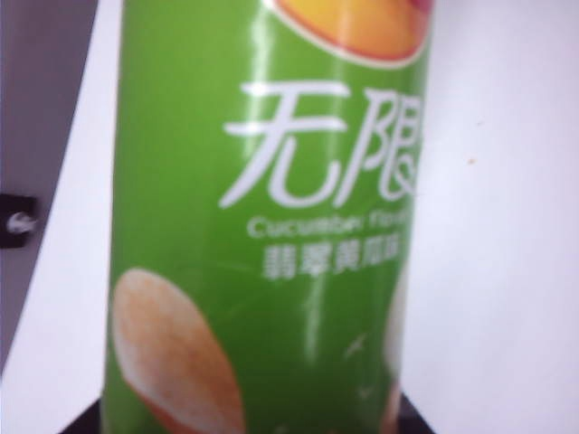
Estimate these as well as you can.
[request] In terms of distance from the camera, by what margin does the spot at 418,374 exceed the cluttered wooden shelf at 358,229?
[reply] not in frame
[request] If you measured straight from the spot at 230,307 to the tub at 271,226 with a ruler, what would you get?
[reply] 1.2 cm
[request] distance camera the spot at 101,270
[reply] 27.5 cm
[request] Depth reading at the spot at 553,225?
[reply] 22.4 cm
